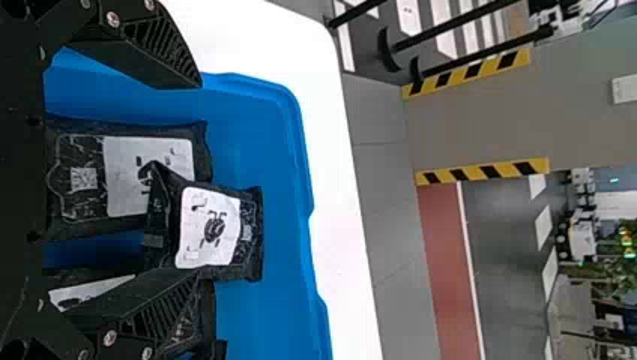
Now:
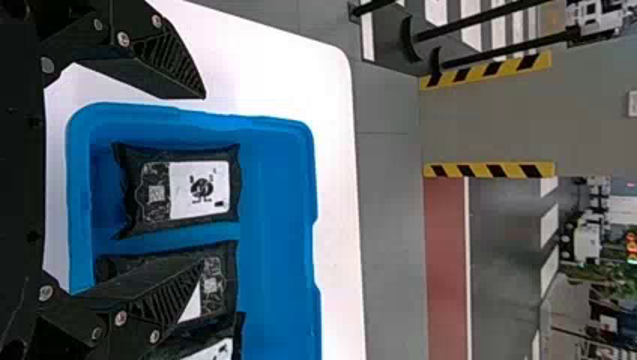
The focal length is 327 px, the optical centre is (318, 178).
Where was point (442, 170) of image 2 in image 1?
[435, 176]
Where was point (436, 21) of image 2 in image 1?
[411, 32]
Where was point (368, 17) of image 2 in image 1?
[345, 29]
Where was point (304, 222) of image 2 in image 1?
[297, 211]
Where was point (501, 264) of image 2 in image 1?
[503, 270]
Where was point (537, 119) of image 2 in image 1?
[524, 115]
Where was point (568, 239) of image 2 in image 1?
[563, 239]
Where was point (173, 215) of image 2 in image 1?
[112, 210]
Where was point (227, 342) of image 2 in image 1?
out of view
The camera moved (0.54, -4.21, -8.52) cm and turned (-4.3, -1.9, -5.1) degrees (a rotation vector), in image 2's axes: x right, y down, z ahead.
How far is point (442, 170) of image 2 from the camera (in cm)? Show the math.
In image 1: (435, 176)
Lens distortion: small
With the camera's turn undone = (435, 176) rotated by (4.3, 1.9, 5.1) degrees = (448, 162)
Shift in y = 162 - 170 = -8 px, too small to triangulate
Depth ≈ 229.2 cm
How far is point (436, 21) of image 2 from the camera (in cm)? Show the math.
In image 1: (411, 32)
Lens distortion: small
With the camera's turn undone = (411, 32) rotated by (4.3, 1.9, 5.1) degrees = (441, 10)
Shift in y = 10 - 21 = -11 px
Pixels from centre = 10 - 178 = -168 px
Depth = (focal length · move down - pixels from centre · move ahead) / shift = (327 · (-4.21) - (-168) · (-8.52)) / (-11) = (-1376.67 - 1431.36) / (-11) = -2808.03 / (-11) = 255.3 cm
